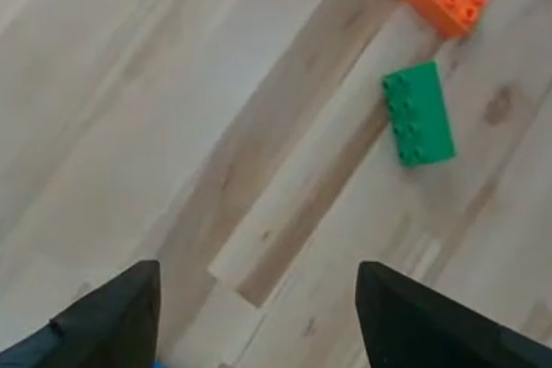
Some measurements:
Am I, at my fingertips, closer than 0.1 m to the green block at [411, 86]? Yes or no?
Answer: no
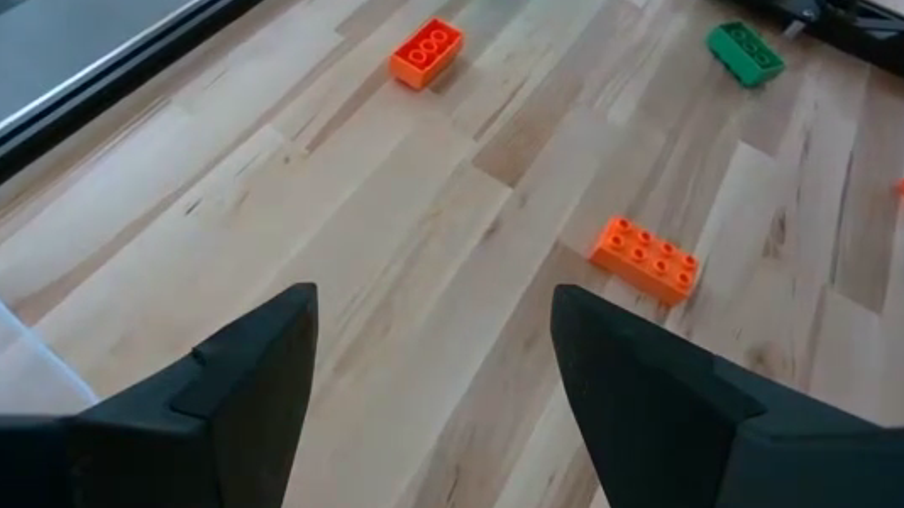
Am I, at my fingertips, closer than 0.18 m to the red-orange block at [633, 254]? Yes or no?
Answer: no
